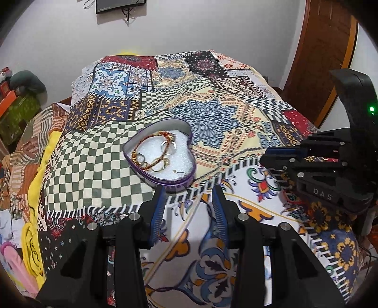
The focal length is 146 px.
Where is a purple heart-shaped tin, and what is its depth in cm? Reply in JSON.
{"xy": [175, 183], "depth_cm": 16.3}
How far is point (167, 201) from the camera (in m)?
0.174
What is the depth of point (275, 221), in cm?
12.0
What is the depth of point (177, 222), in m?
0.154
